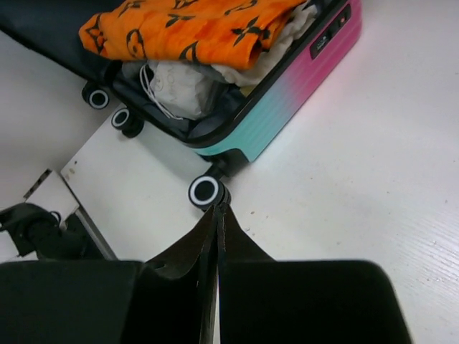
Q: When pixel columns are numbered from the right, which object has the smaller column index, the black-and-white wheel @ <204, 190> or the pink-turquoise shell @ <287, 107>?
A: the pink-turquoise shell
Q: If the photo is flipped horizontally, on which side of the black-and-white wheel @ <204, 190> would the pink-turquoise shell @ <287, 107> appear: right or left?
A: left
